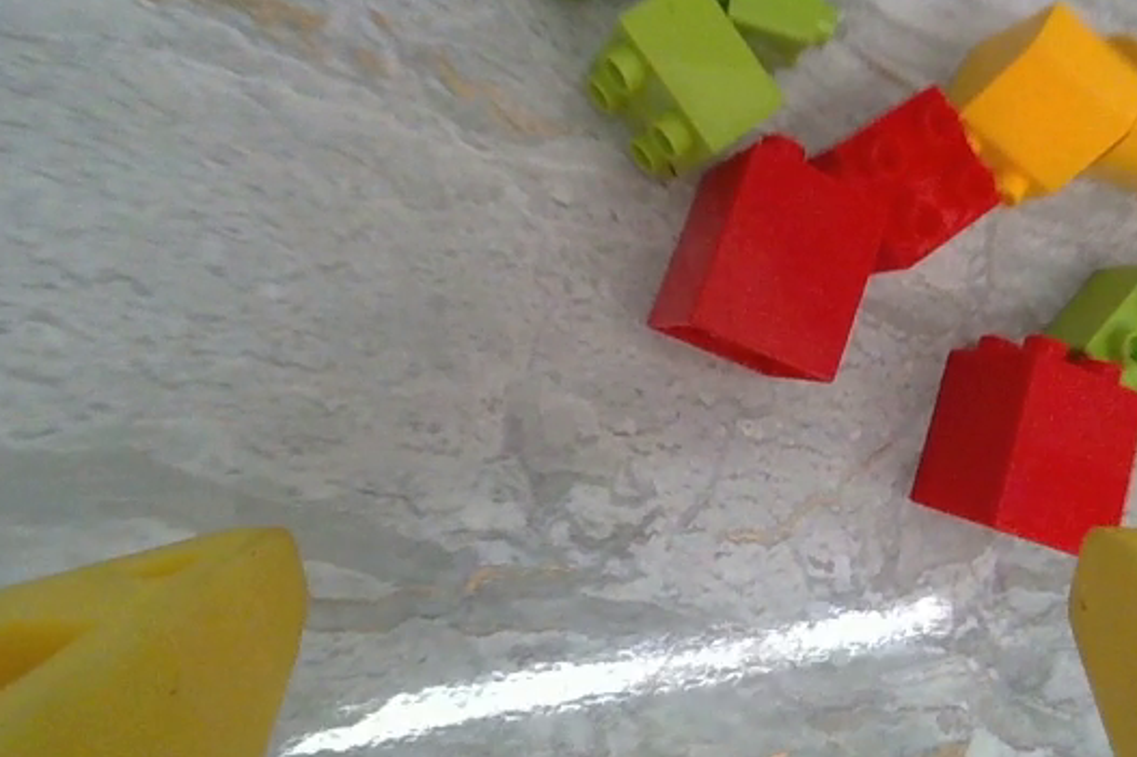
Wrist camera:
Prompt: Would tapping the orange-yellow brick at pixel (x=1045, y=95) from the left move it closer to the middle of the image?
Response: no

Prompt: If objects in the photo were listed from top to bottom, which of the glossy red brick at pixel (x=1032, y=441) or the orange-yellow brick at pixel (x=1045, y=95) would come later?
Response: the glossy red brick

